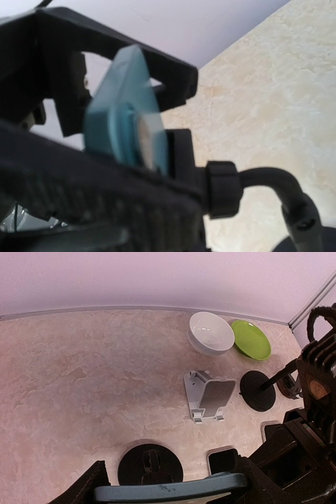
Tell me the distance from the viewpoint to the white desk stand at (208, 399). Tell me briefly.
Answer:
Somewhere near 33.2 cm.
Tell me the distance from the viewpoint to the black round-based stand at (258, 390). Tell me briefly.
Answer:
Somewhere near 43.3 cm.
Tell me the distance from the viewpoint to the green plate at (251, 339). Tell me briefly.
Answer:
Somewhere near 52.3 cm.
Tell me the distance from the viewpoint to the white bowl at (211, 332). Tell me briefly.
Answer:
Somewhere near 46.5 cm.
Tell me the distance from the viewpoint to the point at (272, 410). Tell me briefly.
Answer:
Somewhere near 43.2 cm.
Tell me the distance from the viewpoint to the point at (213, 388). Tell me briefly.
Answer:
Somewhere near 31.6 cm.
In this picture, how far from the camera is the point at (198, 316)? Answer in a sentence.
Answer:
The camera is 43.3 cm from the point at (198, 316).
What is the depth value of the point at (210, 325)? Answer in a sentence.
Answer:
The point at (210, 325) sits about 45.7 cm away.
